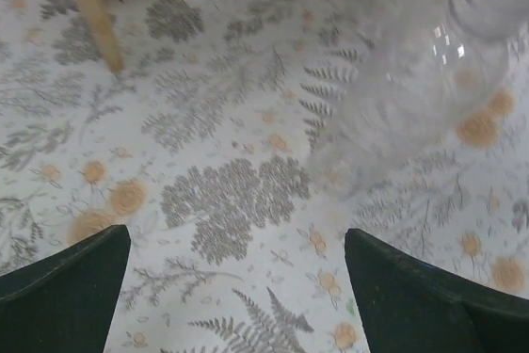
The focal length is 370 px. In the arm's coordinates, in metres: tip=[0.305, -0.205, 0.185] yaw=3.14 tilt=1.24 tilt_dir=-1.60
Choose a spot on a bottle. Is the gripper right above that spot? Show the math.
Bottle: pixel (436, 70)
Spot straight below the gripper: (223, 284)
Offset right in the picture ≈ 0.092 m
Offset up in the picture ≈ 0.078 m
Picture right, in the arm's axes = (cos(yaw), sin(yaw)) = (cos(3.14), sin(3.14)) = (-1.000, 0.002)
Picture up, in the arm's axes = (-sin(yaw), cos(yaw)) = (-0.002, -1.000)
Move = offset right · picture right + offset up · picture up = 0.092 · (-1.000, 0.002) + 0.078 · (-0.002, -1.000) = (-0.092, -0.078) m
Target = tip + move = (0.305, -0.205) + (-0.092, -0.078) = (0.213, -0.283) m
Distance to move = √((-0.092)² + (-0.078)²) = 0.121 m
Lined up (within 0.02 m)? 0.121 ≥ 0.02, so no
